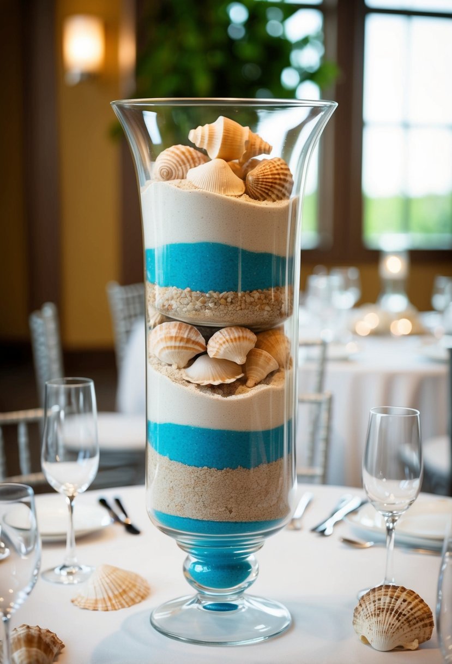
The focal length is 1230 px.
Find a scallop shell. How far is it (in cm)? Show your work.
Pixel: (392, 618)
Endpoints: (353, 612), (433, 624)
Size in the image = sqrt((433 - 353)^2 + (624 - 612)^2) = 81 px
Actual size: about 7.0 cm
Distance = focal length * actual size / size in the image = 1230 * 7.0 / 81 = 106.3 cm
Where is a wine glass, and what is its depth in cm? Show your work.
Pixel: (69, 457)
Endpoints: (69, 583), (71, 378)
Size in the image = sqrt((71 - 69)^2 + (583 - 378)^2) = 205 px
Actual size: about 21.0 cm
Distance = focal length * actual size / size in the image = 1230 * 21.0 / 205 = 126.0 cm
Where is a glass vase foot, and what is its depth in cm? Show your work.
Pixel: (221, 620)
Endpoints: (150, 620), (291, 620)
Size in the image = 291 - 150 = 141 px
Actual size: about 12.8 cm
Distance = focal length * actual size / size in the image = 1230 * 12.8 / 141 = 111.7 cm
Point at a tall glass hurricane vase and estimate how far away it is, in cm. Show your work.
Pixel: (220, 342)
Endpoints: (220, 641), (224, 99)
Size in the image = sqrt((224 - 220)^2 + (641 - 99)^2) = 542 px
Actual size: about 48.5 cm
Distance = focal length * actual size / size in the image = 1230 * 48.5 / 542 = 110.1 cm
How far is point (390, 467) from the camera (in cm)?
115.3
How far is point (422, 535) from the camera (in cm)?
129.1
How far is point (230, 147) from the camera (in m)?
1.097
